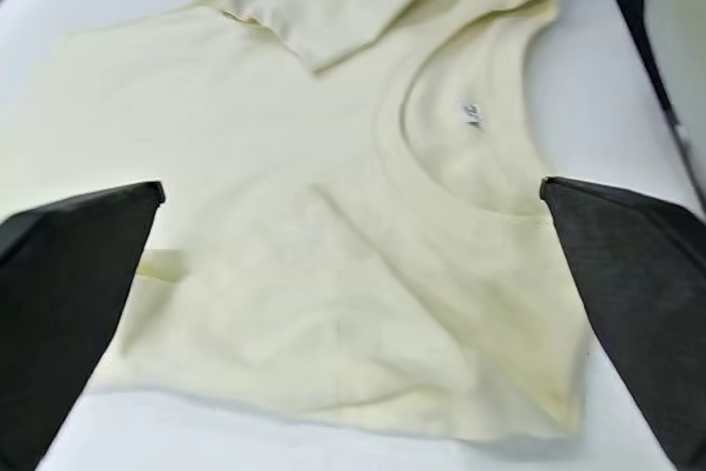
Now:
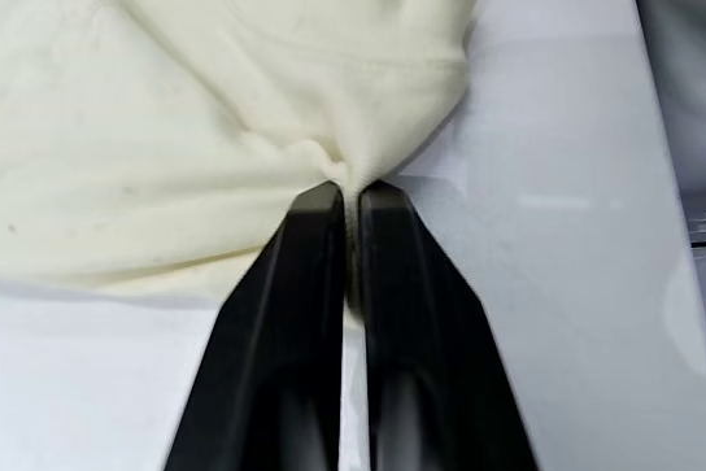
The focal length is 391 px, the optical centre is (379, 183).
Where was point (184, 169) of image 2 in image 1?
[400, 318]
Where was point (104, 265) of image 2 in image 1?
[345, 384]
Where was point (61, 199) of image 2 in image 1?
[309, 335]
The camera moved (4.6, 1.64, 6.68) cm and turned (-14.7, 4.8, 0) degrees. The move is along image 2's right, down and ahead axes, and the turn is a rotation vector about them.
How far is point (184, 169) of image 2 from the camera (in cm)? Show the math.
Match in image 1: (400, 318)
Lens distortion: small
Without the rotation = (400, 318) rotated by (14.7, -4.8, 0) degrees = (367, 213)
Disparity in x = 367 - 184 = 183 px
Pixels from centre = 367 - 379 = -12 px
Depth = (focal length * move right - pixels from centre * move ahead) / disparity = (391 * 4.6 - (-12) * 6.68) / 183 = (1798.6 - (-80.16)) / 183 = 1878.76 / 183 = 10.3 cm
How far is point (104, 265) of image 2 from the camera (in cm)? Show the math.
Match in image 1: (345, 384)
Lens distortion: small
Without the rotation = (345, 384) rotated by (14.7, -4.8, 0) degrees = (316, 271)
Disparity in x = 316 - 104 = 212 px
Pixels from centre = 316 - 379 = -63 px
Depth = (focal length * move right - pixels from centre * move ahead) / disparity = (391 * 4.6 - (-63) * 6.68) / 212 = (1798.6 - (-420.84)) / 212 = 2219.44 / 212 = 10.5 cm
